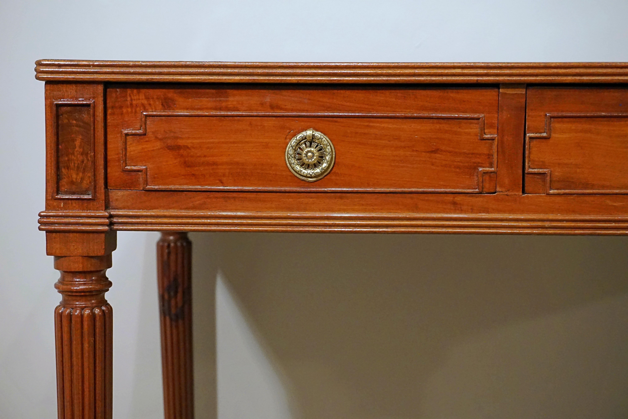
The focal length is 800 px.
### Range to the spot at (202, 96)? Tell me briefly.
It's about 837 mm away.

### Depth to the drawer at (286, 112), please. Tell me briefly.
It's about 835 mm away.

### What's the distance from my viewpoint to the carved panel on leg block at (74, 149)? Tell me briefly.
Maybe 831 mm.

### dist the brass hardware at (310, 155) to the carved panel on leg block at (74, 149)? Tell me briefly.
approx 243 mm

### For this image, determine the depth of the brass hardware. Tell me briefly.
The camera is 833 mm from the brass hardware.

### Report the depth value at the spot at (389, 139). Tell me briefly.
Maybe 834 mm.

